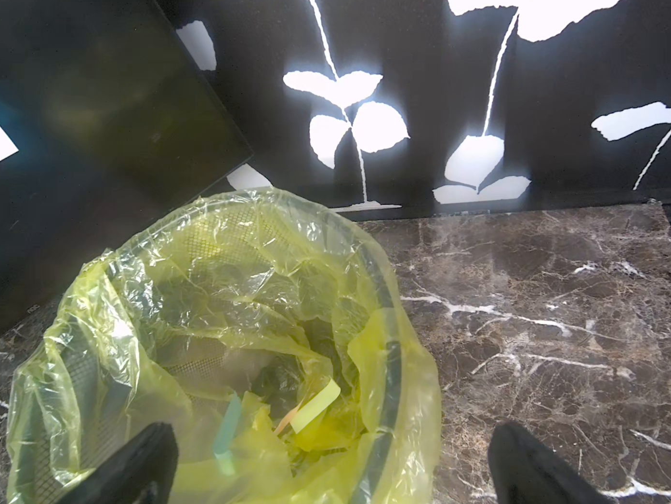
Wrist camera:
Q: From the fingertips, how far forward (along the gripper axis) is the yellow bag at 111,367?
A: Still 11.5 centimetres.
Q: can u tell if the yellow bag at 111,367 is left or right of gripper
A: That's left.
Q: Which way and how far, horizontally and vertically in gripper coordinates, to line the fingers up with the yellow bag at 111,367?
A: It's 16.2 centimetres to the left and 8.8 centimetres down.
